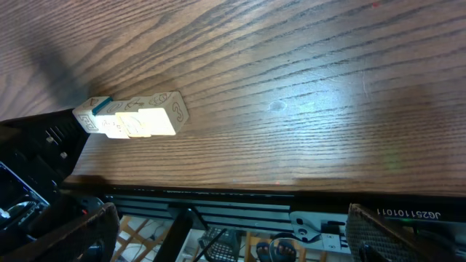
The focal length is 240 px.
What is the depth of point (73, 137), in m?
0.250
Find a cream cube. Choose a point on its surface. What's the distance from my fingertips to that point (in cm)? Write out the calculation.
Where the fingertips would meet: pixel (230, 216), depth ≈ 9.5 cm
Cream cube: pixel (84, 112), depth ≈ 24.6 cm
Forward = object depth - fingertip depth = 24.6 - 9.5 = 15.1 cm
Right of the fingertips ≈ -15.3 cm
Down from the fingertips ≈ -5.3 cm
Total distance = √(forward² + right² + down²) = √(15.1² + (-15.3)² + (-5.3)²) = 22.1 cm
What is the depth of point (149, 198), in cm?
34.1
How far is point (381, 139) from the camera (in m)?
0.187
